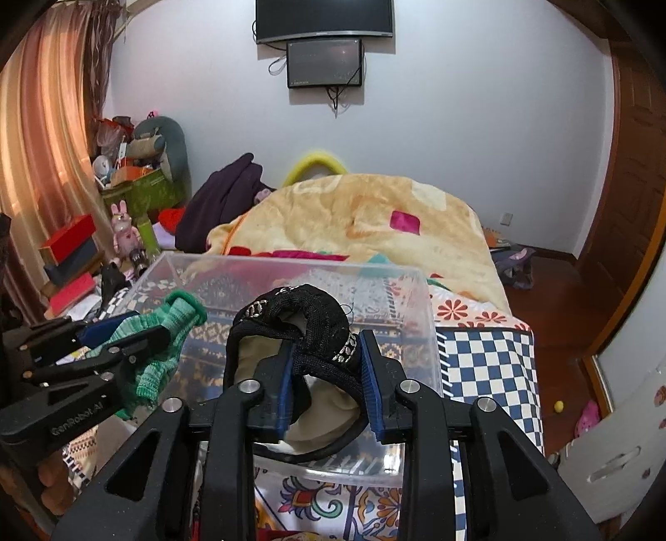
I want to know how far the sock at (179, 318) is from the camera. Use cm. 17.0
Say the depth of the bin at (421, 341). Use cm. 16.7
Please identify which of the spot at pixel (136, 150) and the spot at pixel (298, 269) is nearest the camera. spot at pixel (298, 269)
